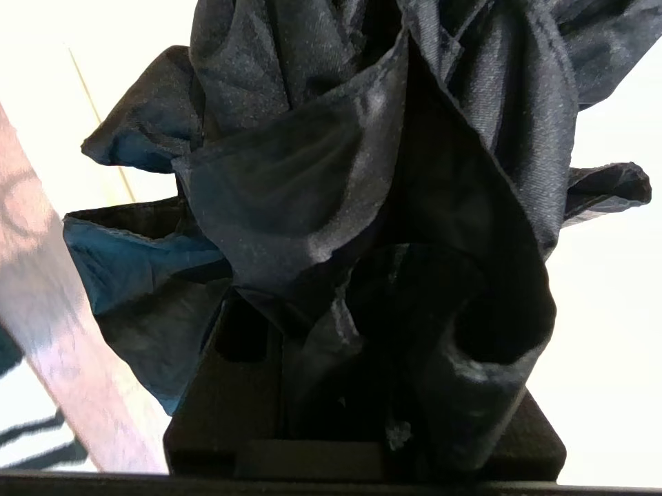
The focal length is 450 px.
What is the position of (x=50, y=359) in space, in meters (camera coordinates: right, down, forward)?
(-0.394, 0.157, 0.586)

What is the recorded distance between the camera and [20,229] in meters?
0.53

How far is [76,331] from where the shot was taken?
588 mm

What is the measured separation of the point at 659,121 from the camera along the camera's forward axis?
23.0 centimetres

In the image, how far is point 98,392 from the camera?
62.2 centimetres

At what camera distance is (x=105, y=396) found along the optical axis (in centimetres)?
62.7

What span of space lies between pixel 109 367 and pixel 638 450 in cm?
61.9

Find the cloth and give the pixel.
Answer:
(337, 173)

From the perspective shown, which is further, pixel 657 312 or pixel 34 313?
pixel 34 313

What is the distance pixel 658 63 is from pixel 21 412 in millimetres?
773

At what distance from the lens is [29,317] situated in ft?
1.84

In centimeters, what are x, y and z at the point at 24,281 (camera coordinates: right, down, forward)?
(-40.5, 4.4, 54.8)

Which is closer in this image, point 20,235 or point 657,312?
point 657,312

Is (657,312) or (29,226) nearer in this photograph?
(657,312)

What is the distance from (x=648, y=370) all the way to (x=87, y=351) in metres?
0.63

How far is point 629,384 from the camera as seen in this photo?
30.0 centimetres

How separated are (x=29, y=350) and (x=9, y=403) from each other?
86 millimetres

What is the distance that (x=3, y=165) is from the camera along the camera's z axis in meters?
0.51
